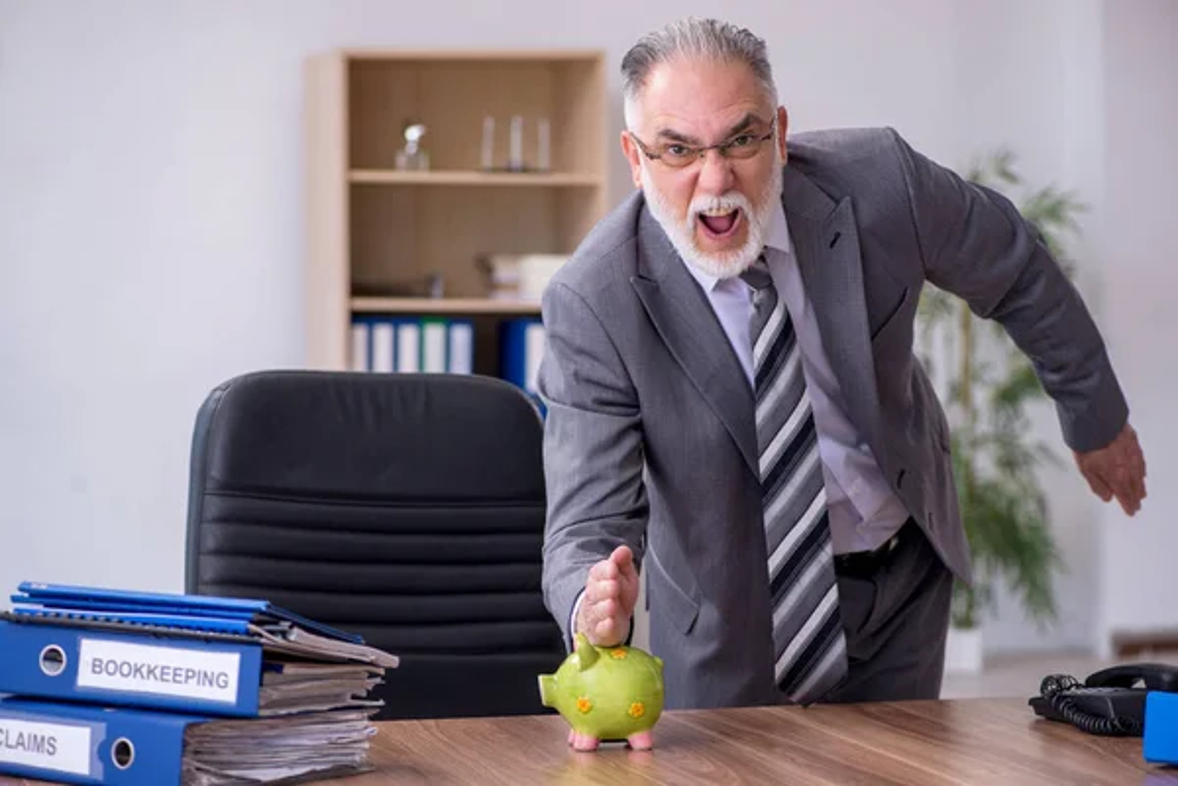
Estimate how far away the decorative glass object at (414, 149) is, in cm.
532.0
